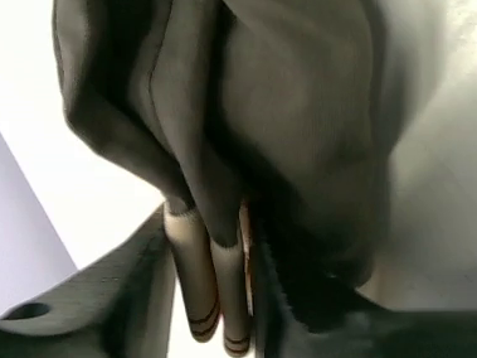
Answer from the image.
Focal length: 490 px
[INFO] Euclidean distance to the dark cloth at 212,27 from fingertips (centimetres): 5.7
